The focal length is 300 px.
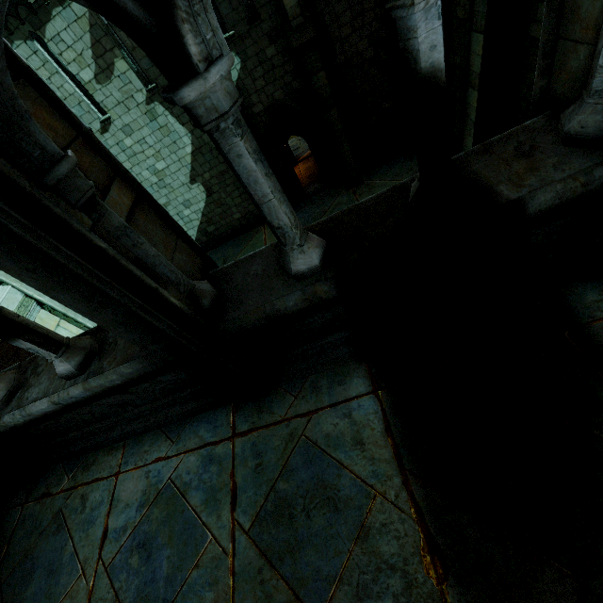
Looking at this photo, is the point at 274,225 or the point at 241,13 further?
the point at 241,13

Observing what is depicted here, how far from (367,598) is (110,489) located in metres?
2.58

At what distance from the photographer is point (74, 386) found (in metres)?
2.54

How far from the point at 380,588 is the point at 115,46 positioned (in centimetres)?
1382

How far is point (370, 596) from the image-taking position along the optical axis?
1773 millimetres

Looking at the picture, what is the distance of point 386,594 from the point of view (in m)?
1.75

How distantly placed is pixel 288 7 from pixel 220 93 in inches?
433

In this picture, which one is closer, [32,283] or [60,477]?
[32,283]

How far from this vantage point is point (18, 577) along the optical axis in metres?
2.85

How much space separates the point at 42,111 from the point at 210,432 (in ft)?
8.69

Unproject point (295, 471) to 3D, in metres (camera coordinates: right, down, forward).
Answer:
(-0.05, 1.33, 2.35)

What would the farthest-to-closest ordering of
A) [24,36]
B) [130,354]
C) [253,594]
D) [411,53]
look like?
[24,36] > [130,354] > [253,594] > [411,53]

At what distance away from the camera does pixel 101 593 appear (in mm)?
2441

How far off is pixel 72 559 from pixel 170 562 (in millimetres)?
1146

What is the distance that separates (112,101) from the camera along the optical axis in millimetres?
10422

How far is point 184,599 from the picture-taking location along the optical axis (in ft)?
7.11

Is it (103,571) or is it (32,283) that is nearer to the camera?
(32,283)

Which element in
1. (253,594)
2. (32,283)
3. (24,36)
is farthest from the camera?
(24,36)

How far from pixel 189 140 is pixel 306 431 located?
12.4 metres

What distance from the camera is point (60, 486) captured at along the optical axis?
3.28 meters

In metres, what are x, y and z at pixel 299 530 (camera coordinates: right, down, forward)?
(-0.02, 1.61, 2.11)

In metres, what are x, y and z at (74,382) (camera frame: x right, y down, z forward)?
(-1.93, 0.70, 2.57)

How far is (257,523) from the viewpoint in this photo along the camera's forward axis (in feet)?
7.39
